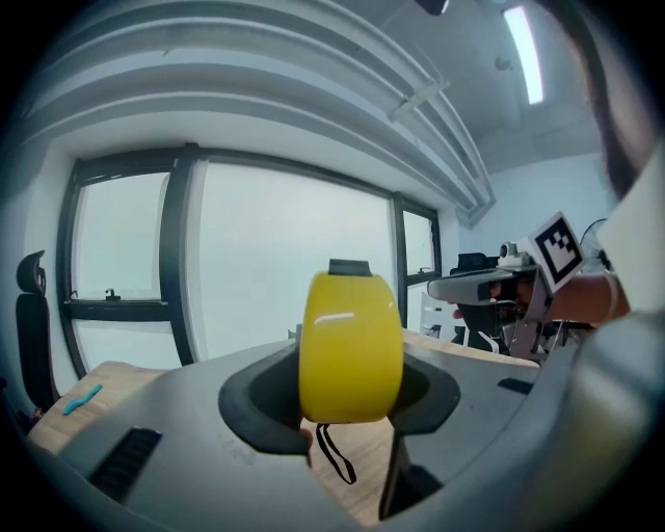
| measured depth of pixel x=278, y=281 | 0.92 metres. |
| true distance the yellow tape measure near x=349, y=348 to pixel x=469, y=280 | 0.17 metres. |
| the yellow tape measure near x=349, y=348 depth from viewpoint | 0.06 metres. |
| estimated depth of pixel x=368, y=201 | 1.31 metres. |
